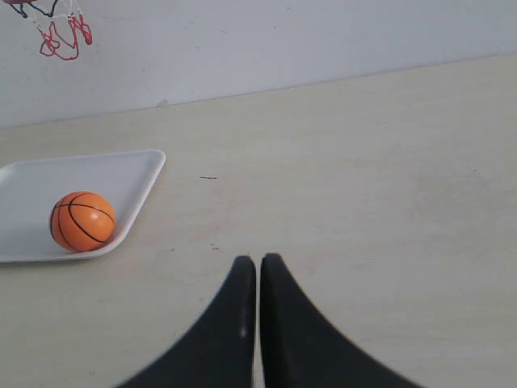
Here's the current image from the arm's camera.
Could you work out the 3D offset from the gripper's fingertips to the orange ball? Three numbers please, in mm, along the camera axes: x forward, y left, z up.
(256, 164, -10)
